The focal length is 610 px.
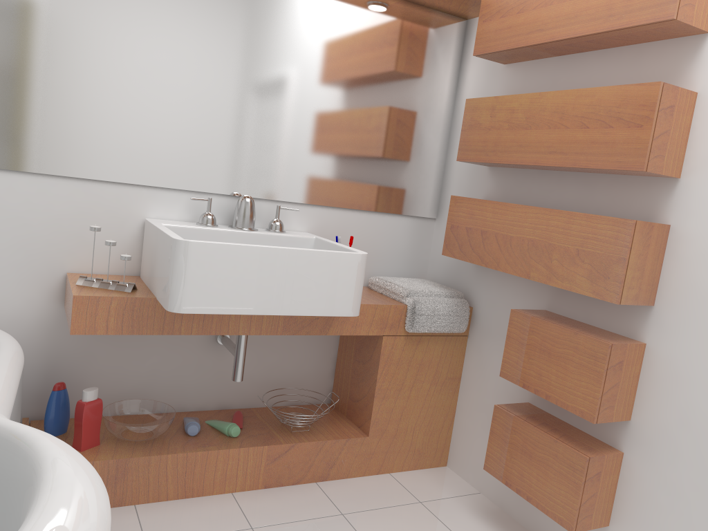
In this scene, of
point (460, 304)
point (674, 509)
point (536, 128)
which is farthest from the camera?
point (460, 304)

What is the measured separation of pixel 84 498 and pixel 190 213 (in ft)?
5.00

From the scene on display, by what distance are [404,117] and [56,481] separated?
2.09 meters

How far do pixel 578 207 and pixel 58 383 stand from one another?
187cm

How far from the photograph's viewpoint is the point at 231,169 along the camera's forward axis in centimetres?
234

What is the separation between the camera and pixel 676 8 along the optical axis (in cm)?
165

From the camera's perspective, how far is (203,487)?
215 centimetres

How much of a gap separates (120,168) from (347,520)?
1464 millimetres

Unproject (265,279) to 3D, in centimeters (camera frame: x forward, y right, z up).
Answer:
(191, -28, -4)

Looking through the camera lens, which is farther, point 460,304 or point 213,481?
point 460,304

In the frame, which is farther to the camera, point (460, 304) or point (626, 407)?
point (460, 304)

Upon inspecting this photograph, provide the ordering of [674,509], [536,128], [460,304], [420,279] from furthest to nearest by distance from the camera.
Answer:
1. [420,279]
2. [460,304]
3. [536,128]
4. [674,509]

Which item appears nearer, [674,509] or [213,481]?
[674,509]

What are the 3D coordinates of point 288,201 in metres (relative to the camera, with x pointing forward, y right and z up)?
(2.47, -0.26, 0.26)

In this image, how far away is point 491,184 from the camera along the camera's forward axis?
2507 mm

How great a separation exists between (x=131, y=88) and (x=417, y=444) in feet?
5.79

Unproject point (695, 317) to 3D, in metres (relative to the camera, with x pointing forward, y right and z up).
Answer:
(1.72, 0.96, -0.14)

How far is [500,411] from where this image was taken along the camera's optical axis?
7.06 ft

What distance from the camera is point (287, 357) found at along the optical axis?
261cm

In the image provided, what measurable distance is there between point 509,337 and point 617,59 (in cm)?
98

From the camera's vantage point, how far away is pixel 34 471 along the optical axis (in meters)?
1.00

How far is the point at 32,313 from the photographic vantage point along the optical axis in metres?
2.12

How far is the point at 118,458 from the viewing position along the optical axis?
2.00 meters
